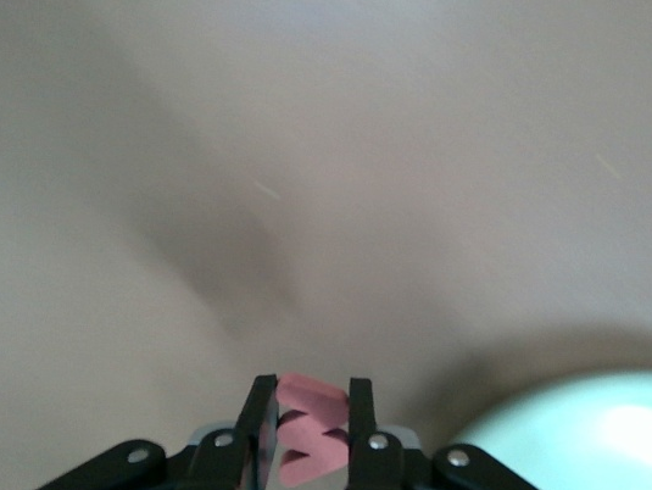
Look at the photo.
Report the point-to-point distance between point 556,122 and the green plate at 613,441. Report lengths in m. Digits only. 0.151
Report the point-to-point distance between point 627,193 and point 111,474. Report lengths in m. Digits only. 0.206
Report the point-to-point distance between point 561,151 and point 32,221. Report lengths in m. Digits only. 0.228
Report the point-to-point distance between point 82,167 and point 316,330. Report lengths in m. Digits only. 0.123
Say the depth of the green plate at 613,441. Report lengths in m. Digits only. 0.215
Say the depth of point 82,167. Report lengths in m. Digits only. 0.202
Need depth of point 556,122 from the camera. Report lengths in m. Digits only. 0.185
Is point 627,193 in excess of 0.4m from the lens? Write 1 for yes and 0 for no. 0
